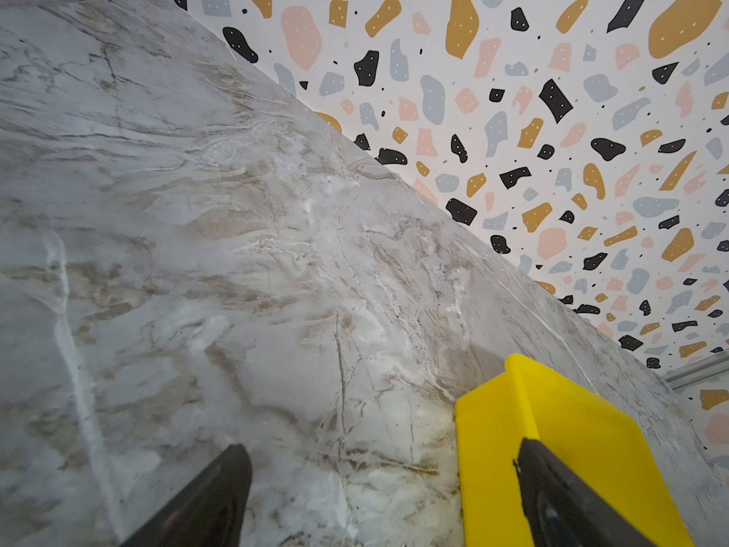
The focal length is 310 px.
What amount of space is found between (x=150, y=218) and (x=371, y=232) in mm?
193

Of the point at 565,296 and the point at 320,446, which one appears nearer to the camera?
the point at 320,446

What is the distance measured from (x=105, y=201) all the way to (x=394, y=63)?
34.6 centimetres

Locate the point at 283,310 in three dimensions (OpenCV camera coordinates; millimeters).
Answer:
(-57, 26, 226)

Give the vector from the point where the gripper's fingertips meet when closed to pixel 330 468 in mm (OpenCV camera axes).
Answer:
(-27, 55, 87)

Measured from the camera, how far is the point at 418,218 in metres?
0.41

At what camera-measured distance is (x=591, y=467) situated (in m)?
0.27

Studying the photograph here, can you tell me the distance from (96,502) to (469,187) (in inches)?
19.55

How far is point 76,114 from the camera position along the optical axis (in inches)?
9.13

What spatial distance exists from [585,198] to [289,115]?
0.46 m

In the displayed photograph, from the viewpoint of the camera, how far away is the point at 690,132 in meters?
0.39

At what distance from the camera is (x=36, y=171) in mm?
196

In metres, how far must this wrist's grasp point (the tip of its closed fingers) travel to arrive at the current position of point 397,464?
0.13

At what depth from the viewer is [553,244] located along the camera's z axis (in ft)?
1.73

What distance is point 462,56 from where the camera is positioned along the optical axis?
0.38m

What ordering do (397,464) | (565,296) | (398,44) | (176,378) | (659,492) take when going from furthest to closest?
(565,296) → (398,44) → (659,492) → (397,464) → (176,378)

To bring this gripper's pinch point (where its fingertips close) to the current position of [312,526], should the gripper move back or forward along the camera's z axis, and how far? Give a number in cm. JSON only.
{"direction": "forward", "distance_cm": 6.7}

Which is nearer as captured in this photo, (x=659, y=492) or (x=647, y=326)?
(x=659, y=492)

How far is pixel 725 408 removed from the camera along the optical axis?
572 mm

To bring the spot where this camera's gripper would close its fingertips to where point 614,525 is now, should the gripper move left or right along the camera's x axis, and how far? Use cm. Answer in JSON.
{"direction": "right", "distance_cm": 4.4}

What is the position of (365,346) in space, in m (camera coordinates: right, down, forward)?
(0.002, 0.055, 0.245)

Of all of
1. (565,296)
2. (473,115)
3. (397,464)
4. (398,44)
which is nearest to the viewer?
(397,464)

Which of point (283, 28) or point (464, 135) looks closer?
point (283, 28)

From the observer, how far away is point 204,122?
297mm

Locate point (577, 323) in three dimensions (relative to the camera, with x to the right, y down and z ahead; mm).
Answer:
(379, 83, 516)

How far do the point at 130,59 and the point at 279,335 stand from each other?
27.4 centimetres

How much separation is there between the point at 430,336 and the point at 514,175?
31.1 cm
